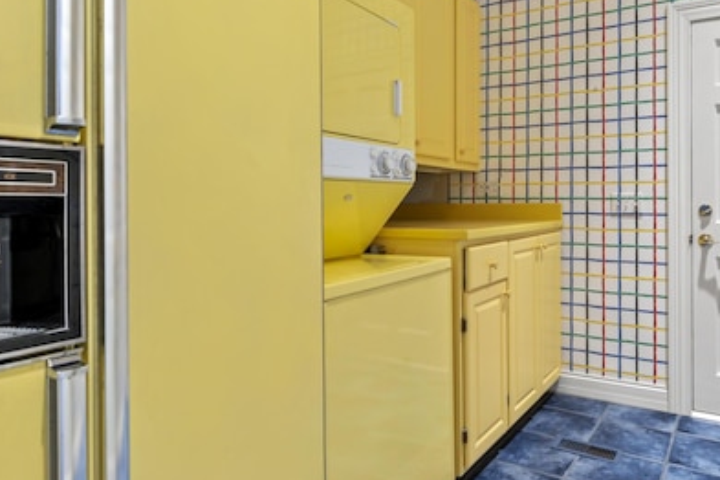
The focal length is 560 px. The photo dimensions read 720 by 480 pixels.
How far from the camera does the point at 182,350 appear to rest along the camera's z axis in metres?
1.04

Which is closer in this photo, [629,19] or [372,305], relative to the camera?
[372,305]

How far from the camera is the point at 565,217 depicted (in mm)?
2828

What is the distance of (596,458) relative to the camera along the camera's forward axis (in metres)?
2.22

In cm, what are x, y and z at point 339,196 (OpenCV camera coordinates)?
(-5, -13, 169)

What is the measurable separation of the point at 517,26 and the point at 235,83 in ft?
7.46

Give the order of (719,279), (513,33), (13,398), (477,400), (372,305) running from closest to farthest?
(13,398) < (372,305) < (477,400) < (719,279) < (513,33)

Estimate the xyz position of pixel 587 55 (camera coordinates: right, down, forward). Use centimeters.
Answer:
(117, -95, 268)

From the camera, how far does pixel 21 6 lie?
2.65ft

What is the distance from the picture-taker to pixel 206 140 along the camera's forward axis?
1.05m

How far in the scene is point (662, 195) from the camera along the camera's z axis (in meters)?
2.53

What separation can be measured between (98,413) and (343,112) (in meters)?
0.98

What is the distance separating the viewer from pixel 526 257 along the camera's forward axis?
244cm

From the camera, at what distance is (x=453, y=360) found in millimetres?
1942

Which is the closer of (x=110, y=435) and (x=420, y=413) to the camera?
(x=110, y=435)

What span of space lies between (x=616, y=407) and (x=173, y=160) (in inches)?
99.8

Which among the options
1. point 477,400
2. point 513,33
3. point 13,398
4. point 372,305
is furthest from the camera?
point 513,33

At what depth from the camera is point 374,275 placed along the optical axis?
1527 millimetres

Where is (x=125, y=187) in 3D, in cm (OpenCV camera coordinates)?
(-37, -9, 93)

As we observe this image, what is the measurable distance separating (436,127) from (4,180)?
2.02 m

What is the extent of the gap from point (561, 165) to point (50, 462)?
2.53 m

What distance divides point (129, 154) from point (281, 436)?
67 centimetres

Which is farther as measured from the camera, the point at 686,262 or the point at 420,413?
the point at 686,262
